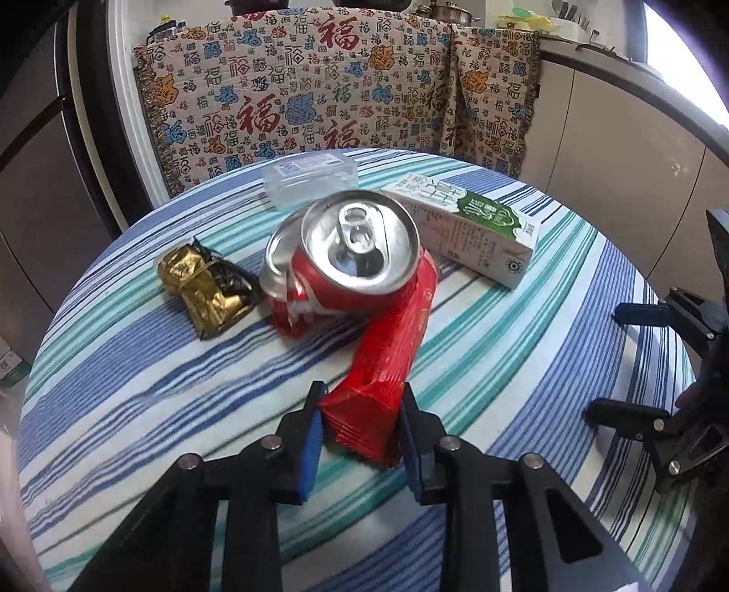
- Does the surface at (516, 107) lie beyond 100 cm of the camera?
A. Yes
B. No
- B
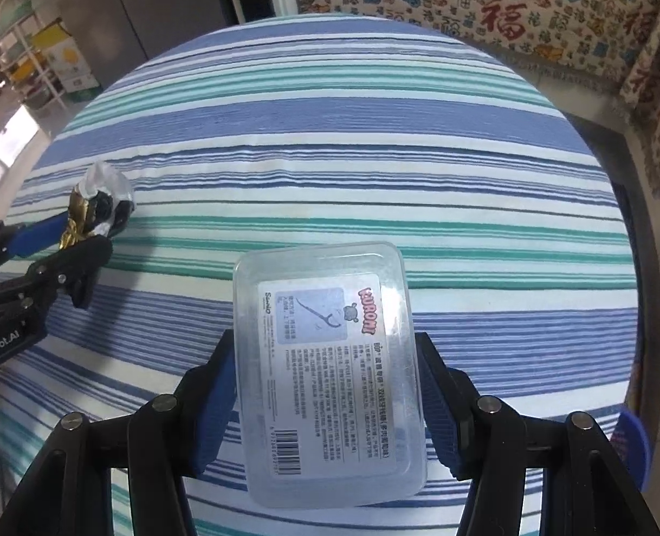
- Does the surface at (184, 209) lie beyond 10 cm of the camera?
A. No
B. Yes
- B
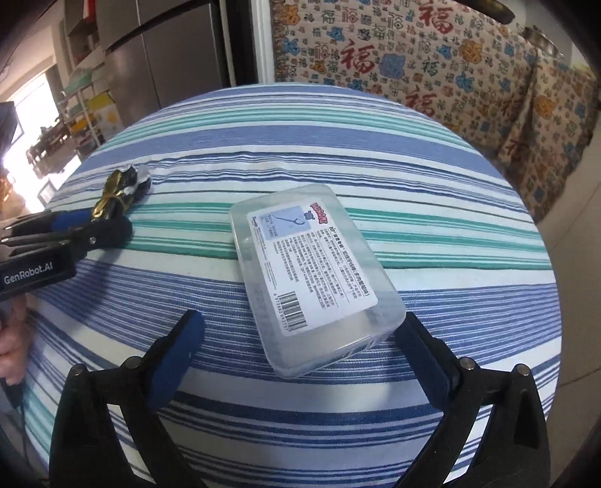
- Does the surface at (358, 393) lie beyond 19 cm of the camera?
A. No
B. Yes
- A
